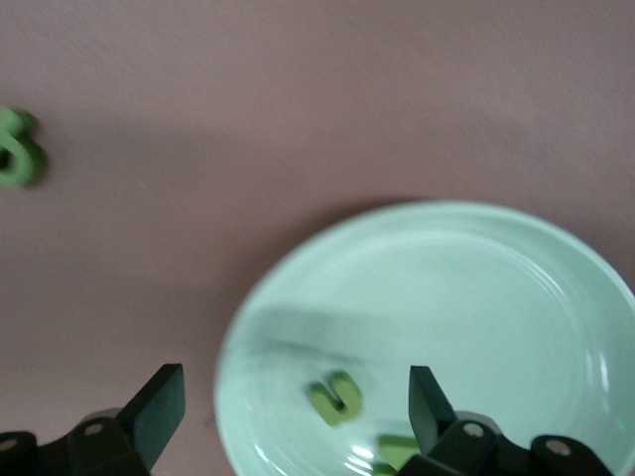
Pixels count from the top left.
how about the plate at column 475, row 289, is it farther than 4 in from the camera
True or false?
true
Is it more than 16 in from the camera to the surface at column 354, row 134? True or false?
false
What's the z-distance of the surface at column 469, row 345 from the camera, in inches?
about 7.5 in
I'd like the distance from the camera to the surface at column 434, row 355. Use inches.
about 7.6 in
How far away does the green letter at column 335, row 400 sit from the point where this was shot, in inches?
about 7.9 in
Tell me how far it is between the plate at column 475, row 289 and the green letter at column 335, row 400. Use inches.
about 3.6 in
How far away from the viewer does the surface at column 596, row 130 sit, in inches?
about 6.5 in
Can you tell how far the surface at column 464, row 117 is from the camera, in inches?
about 6.5 in
